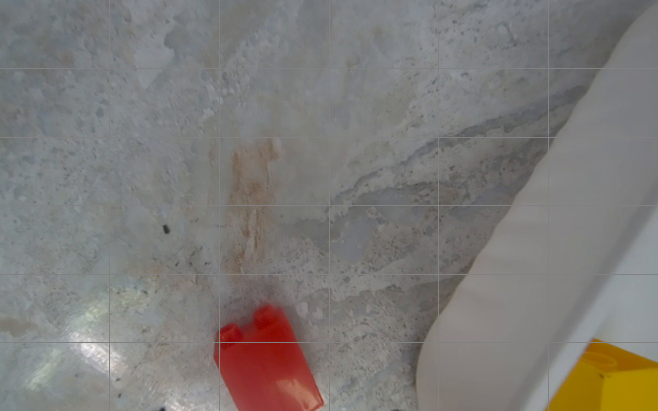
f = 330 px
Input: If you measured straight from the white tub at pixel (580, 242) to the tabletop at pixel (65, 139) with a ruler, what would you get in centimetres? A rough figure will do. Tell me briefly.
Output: roughly 18 centimeters
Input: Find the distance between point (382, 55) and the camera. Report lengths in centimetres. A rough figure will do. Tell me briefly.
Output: Estimated at 15 centimeters.
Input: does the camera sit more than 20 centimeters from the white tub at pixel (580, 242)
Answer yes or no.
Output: no
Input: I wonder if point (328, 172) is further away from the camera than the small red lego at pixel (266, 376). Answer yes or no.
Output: yes
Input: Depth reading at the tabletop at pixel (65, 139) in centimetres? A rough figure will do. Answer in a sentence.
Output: I'd estimate 11 centimeters.
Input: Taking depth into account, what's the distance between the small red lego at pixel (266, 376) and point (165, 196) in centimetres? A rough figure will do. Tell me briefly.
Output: Best guess: 8 centimeters.
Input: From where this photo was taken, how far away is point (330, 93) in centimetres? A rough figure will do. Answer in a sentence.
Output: I'd estimate 14 centimeters.
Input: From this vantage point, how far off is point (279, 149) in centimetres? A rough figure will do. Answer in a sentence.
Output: I'd estimate 14 centimeters.
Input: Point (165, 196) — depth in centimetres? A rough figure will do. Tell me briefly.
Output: 12 centimeters.
